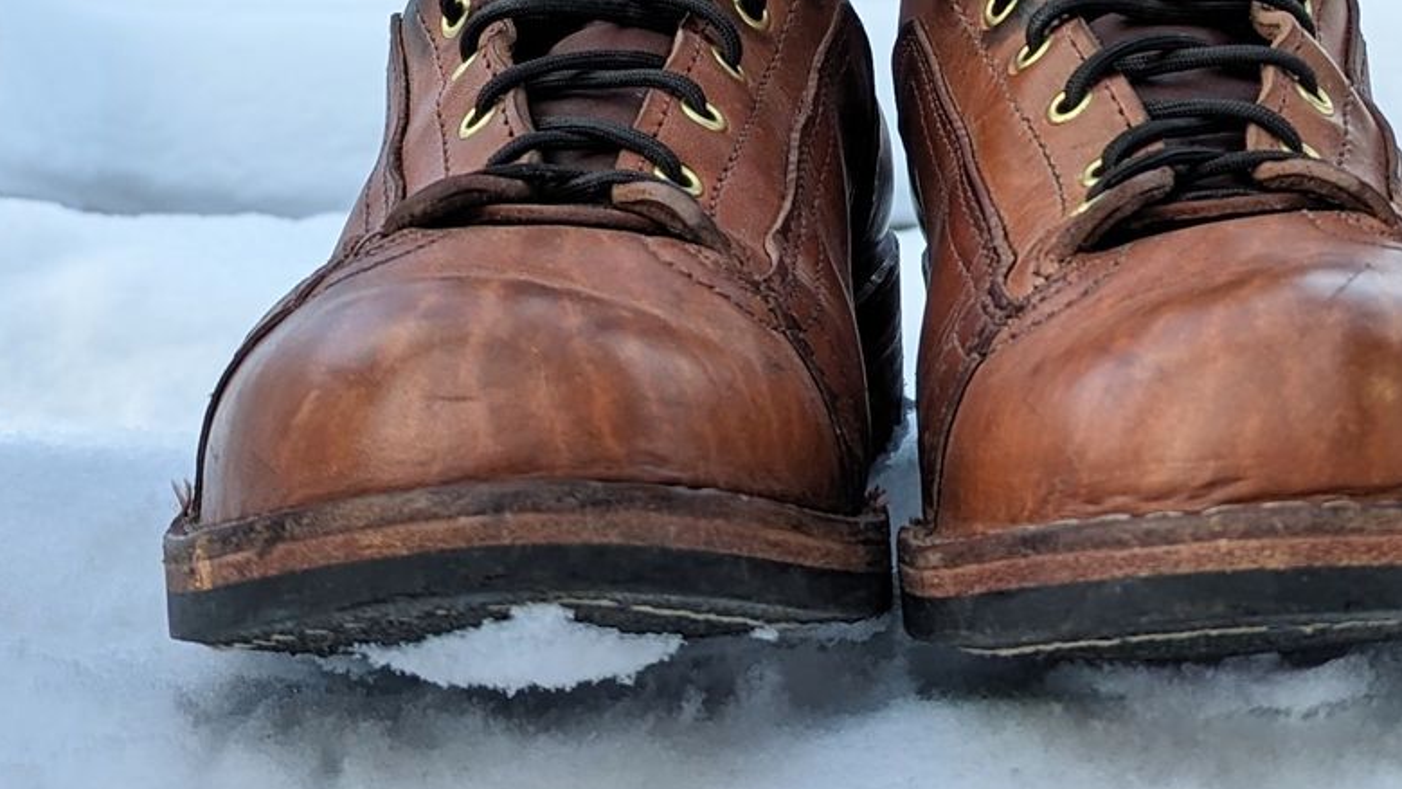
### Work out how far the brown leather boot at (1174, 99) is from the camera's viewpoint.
500 mm

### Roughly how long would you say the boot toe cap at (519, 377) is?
94 mm

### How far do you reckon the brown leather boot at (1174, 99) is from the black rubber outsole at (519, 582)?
149 mm

